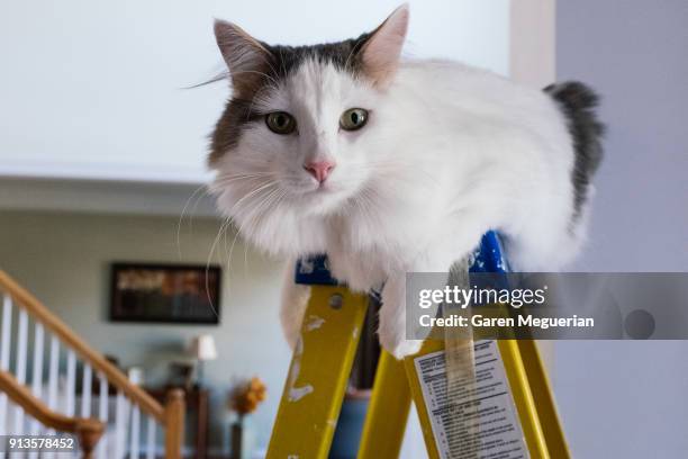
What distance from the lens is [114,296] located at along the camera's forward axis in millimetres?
4867

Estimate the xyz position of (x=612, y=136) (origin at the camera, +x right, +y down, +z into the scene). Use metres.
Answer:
(0.29, -0.10, 0.69)

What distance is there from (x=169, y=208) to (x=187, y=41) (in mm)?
2145

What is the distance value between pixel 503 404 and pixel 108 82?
2.62 meters

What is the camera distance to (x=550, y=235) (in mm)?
590

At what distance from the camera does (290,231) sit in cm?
51

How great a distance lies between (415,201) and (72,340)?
2.72 metres

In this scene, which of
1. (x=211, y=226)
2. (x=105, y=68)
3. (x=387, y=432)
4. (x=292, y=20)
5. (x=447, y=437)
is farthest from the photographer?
(x=211, y=226)

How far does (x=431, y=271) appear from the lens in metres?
0.47

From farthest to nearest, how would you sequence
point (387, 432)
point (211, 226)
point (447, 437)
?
point (211, 226), point (387, 432), point (447, 437)

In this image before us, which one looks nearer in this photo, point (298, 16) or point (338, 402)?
point (338, 402)

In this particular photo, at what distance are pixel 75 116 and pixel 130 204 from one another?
1.39 meters

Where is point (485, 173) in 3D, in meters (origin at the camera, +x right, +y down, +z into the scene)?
(0.11, -0.04, 0.51)

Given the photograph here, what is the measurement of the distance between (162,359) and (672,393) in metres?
4.66

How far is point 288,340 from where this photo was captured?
1.92ft

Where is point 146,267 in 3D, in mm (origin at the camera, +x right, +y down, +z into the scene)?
(-1507, 288, 4918)

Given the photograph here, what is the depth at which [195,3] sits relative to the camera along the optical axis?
78.2 inches

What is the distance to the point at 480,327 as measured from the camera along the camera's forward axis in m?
0.48

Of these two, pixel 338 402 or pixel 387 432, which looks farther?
pixel 387 432

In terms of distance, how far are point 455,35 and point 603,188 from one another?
0.88 metres

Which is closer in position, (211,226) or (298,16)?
(298,16)

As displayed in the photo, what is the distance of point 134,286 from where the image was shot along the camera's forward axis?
488 centimetres

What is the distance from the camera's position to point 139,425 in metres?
4.77
